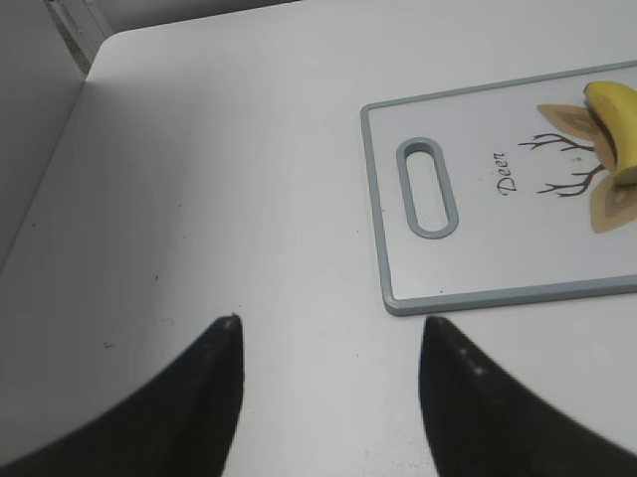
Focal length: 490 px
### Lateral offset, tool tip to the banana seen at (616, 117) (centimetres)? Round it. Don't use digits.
twenty-three centimetres right

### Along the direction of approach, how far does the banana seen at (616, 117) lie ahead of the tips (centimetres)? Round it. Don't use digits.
twenty-nine centimetres

